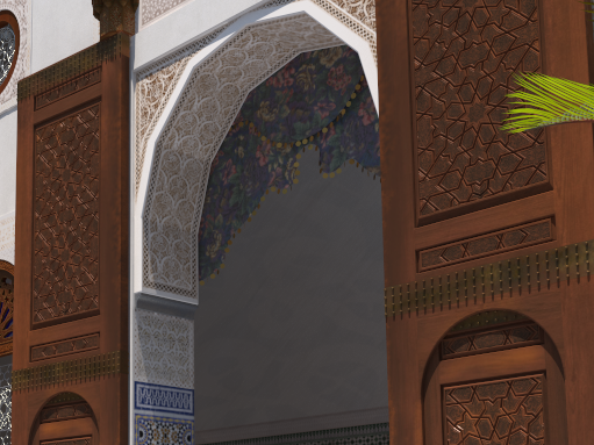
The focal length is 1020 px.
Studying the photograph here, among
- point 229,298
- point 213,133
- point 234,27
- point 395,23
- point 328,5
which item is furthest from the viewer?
point 229,298

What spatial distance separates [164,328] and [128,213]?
411mm

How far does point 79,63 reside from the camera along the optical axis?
3786 mm

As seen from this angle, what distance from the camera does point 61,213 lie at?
3676 mm

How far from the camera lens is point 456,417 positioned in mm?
2434

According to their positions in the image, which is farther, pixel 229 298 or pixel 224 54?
pixel 229 298

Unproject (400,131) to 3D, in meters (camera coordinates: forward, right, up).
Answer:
(2.74, 0.26, 0.23)

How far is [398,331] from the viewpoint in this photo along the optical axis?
8.50 ft

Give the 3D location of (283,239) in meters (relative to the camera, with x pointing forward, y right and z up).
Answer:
(6.27, -0.09, -0.11)

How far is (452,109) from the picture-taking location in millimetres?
2645

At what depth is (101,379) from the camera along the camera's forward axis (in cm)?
335

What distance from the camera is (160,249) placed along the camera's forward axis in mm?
3527

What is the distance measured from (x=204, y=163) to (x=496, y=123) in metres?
1.39

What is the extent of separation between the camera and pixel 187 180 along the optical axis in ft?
11.9

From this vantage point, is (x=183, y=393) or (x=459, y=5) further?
(x=183, y=393)

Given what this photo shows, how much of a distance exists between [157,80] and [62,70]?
47cm

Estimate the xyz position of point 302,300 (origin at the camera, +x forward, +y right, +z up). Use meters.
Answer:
(6.05, 0.03, -0.46)

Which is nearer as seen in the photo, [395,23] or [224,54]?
[395,23]

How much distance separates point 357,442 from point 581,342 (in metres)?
3.43

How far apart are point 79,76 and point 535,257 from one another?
2019mm

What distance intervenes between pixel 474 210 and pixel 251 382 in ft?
12.6

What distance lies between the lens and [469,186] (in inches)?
101

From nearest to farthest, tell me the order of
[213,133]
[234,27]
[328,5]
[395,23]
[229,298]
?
[395,23]
[328,5]
[234,27]
[213,133]
[229,298]
